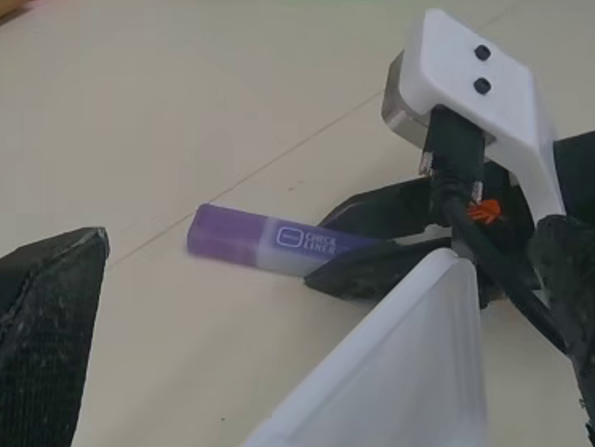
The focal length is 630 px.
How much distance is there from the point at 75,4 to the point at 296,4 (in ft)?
0.60

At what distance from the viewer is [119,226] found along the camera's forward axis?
0.31m

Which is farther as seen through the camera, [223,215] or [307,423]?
[223,215]

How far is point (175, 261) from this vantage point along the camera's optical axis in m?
0.30

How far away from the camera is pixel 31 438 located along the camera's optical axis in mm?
70

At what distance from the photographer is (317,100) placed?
411 mm

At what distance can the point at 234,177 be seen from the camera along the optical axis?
0.35 m

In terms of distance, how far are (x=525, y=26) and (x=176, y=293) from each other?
0.40m

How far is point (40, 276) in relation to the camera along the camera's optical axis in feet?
0.25

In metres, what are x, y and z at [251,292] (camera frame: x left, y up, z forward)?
(0.021, -0.031, 0.287)

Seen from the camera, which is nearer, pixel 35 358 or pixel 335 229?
pixel 35 358

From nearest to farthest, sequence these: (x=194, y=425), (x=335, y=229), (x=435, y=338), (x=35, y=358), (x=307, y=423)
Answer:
(x=35, y=358)
(x=307, y=423)
(x=435, y=338)
(x=194, y=425)
(x=335, y=229)

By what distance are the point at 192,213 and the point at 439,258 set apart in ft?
0.57

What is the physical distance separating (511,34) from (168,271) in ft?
1.20

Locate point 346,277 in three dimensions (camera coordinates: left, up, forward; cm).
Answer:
(-2.1, -2.3, 27.4)

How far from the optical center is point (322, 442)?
15.6cm

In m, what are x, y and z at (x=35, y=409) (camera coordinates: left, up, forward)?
(0.030, -0.021, 0.071)

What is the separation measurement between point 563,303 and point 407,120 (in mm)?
122

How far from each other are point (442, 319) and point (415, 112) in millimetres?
67

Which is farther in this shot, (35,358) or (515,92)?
(515,92)

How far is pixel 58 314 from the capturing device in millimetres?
80

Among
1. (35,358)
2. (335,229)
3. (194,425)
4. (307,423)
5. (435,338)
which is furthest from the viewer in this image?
(335,229)

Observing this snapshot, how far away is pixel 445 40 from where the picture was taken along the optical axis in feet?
0.70
